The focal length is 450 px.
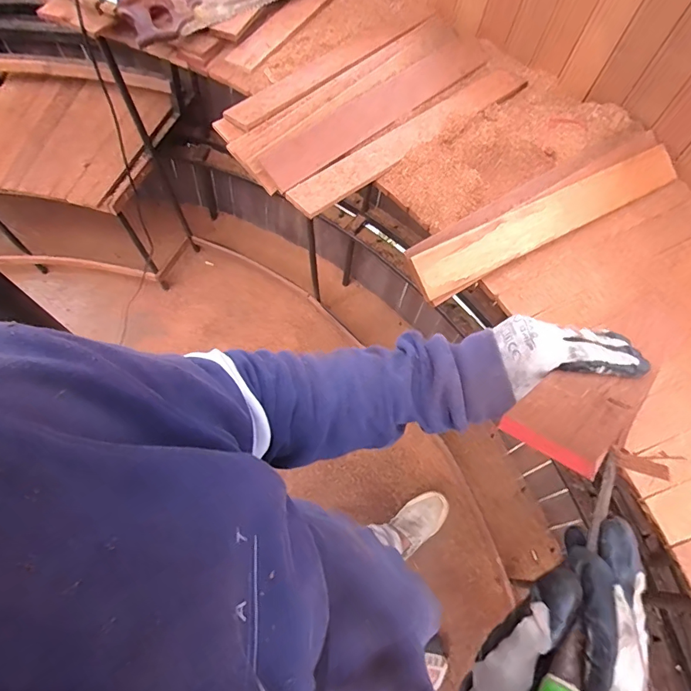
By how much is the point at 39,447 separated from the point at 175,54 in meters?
0.96

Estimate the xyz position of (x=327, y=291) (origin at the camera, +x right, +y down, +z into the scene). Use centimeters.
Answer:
(-6.5, -19.9, 165.5)

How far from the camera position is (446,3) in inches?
36.36

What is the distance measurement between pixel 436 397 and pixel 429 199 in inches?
17.40

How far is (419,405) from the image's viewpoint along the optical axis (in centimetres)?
38.4

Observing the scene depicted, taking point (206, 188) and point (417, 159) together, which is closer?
point (417, 159)

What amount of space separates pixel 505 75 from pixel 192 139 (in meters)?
1.07

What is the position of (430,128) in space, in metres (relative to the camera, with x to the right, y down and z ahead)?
(0.149, -0.379, 0.789)

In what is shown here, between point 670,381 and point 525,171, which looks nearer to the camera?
point 670,381

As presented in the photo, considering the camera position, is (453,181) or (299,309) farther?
(299,309)

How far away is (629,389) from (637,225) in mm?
498

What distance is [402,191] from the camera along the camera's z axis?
730 mm

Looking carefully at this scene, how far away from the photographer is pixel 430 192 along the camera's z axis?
28.51 inches

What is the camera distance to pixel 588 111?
787mm

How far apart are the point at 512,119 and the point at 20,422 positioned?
87.4cm

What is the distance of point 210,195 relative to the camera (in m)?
1.67

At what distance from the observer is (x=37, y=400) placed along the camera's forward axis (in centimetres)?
18.5

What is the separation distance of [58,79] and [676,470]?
174.4cm

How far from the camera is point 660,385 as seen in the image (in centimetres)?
59.7

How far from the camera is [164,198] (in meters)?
1.64

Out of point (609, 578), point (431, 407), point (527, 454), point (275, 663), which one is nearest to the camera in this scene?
point (275, 663)

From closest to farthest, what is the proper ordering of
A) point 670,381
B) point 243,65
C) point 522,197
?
point 670,381 → point 522,197 → point 243,65

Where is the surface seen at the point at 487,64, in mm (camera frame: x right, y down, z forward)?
(281, -556, 894)
